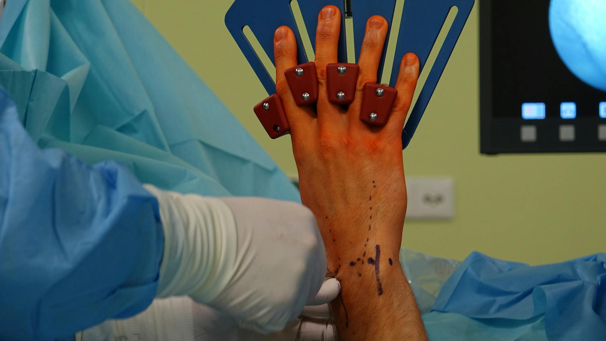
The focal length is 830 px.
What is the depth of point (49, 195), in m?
0.563
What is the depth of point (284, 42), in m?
0.869
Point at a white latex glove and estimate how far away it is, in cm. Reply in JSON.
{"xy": [242, 256], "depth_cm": 64.9}
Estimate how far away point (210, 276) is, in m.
0.646
